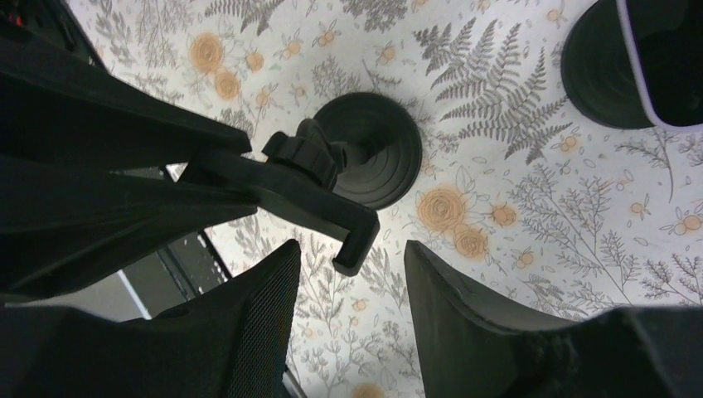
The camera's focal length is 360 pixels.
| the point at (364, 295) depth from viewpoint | 36.8 cm |
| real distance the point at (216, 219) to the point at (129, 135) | 4.2 cm |
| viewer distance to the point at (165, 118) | 12.2 cm |
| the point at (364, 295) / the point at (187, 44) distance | 32.2 cm |
